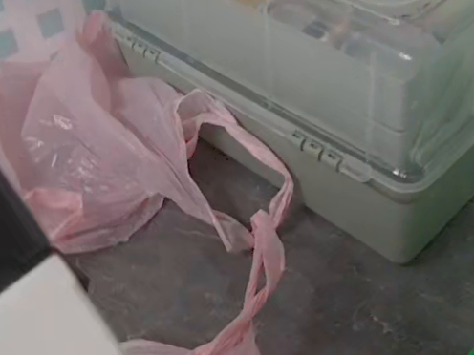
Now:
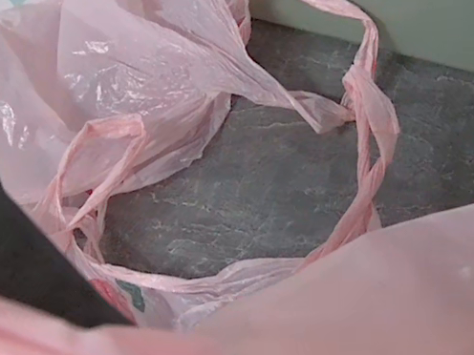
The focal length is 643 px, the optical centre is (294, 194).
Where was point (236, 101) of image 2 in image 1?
[167, 204]
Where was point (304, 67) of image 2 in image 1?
[231, 192]
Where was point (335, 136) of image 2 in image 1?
[240, 258]
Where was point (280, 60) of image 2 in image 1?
[213, 179]
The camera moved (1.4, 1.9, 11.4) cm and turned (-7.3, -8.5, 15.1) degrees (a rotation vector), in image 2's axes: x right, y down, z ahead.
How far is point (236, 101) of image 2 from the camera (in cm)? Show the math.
Same point in image 1: (167, 204)
Lens distortion: small, but non-square pixels can throw off triangulation
Depth ≈ 55.3 cm
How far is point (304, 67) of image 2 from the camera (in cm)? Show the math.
Same point in image 1: (231, 192)
Lens distortion: small, but non-square pixels can throw off triangulation
Depth ≈ 54.0 cm
